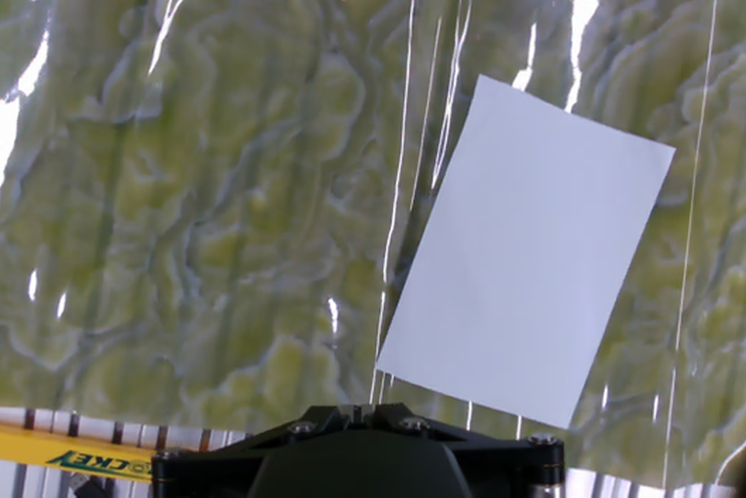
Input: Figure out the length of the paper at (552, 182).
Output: 11.7 inches
